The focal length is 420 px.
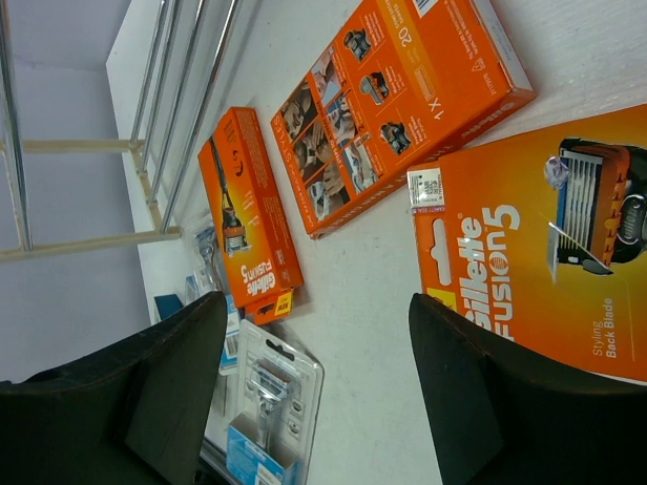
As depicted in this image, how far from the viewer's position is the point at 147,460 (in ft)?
0.273

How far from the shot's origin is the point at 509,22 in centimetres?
19.5

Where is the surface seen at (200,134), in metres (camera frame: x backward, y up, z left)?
(-0.489, 0.128, 0.147)

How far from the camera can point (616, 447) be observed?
0.049 metres

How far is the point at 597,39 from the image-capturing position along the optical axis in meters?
0.169

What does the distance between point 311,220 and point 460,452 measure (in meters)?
0.222

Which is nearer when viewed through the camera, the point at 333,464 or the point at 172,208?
the point at 333,464

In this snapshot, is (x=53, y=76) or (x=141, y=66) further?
(x=53, y=76)

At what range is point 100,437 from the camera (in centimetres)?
6.6

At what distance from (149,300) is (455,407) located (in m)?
0.811

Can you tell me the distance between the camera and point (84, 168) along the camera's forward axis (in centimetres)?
81.8

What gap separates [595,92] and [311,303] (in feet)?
0.831

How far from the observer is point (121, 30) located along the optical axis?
2.308 feet

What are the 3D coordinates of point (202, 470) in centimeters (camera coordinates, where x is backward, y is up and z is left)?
(-63.5, -35.5, 18.8)

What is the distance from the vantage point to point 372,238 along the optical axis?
289 mm

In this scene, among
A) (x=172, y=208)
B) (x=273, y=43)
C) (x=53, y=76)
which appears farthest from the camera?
(x=53, y=76)

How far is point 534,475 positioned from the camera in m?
0.065

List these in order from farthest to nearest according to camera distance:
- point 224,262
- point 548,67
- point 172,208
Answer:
point 172,208 → point 224,262 → point 548,67

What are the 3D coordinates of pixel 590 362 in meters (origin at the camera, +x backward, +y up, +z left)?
(-0.166, -0.048, -0.108)

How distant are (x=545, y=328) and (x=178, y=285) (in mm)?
572

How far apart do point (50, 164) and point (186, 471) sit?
86.1 cm

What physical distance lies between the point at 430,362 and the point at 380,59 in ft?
0.573

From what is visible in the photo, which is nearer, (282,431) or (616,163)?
(616,163)
